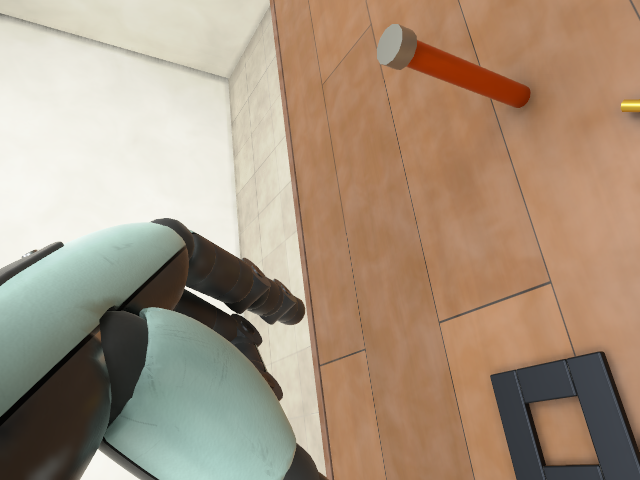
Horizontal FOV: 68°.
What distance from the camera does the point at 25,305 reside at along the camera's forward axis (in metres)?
0.065

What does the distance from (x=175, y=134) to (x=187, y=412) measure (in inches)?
133.14

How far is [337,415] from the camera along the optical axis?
671 millimetres

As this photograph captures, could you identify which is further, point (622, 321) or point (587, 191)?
point (587, 191)

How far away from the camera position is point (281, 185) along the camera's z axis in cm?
268.8

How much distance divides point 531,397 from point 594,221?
0.160 metres

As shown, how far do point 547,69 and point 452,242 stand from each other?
19.1 centimetres

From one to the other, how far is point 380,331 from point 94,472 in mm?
2232

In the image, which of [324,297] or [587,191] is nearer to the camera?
[587,191]

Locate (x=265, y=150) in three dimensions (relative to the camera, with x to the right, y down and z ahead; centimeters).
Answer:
(-33.7, -55.4, 292.9)

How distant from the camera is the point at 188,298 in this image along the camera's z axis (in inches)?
5.31

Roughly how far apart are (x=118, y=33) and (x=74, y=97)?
0.554 meters

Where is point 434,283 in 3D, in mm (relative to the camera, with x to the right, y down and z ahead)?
(129, 49, 535)

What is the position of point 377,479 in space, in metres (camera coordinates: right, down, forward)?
(0.071, 0.296, 0.585)

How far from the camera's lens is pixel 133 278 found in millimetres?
85

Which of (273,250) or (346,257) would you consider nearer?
(346,257)

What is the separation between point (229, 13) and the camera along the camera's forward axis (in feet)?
10.198

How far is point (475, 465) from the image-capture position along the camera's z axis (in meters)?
0.465

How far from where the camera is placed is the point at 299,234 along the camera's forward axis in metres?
0.812

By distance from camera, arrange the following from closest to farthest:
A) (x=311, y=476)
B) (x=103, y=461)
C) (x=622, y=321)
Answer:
(x=311, y=476), (x=622, y=321), (x=103, y=461)

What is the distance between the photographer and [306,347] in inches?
89.81

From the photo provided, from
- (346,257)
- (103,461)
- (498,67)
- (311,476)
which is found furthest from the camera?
(103,461)

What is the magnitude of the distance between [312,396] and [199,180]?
5.532ft
